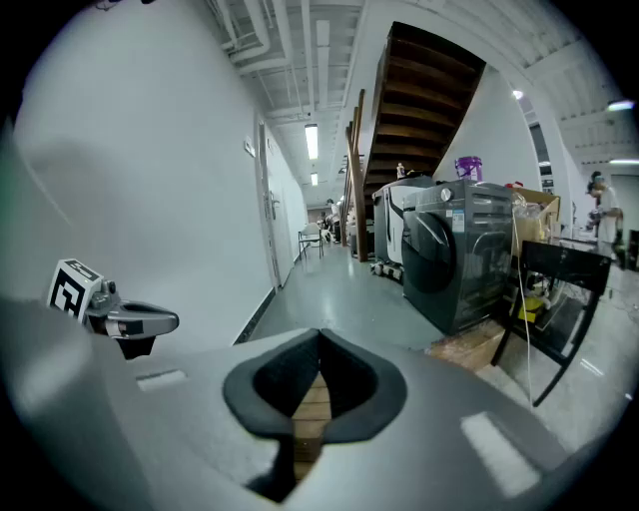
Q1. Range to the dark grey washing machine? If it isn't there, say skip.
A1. approximately 61.0cm

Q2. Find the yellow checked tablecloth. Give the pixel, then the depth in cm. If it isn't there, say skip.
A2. skip

